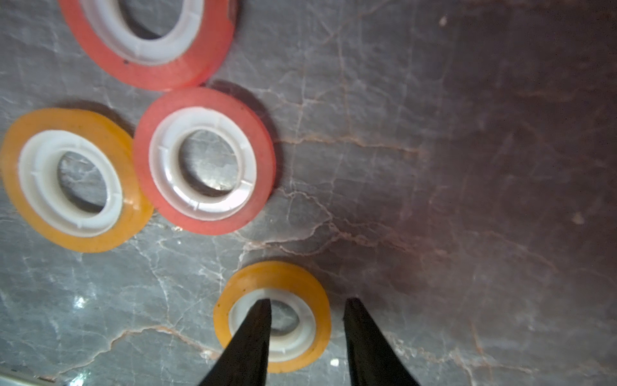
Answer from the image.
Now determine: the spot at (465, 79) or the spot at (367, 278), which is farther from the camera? The spot at (367, 278)
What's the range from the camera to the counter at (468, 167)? Approximately 0.086 m
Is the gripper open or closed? open
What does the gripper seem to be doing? reaching for a roll of tape
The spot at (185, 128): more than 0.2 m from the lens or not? Nope
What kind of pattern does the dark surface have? marble-like veins
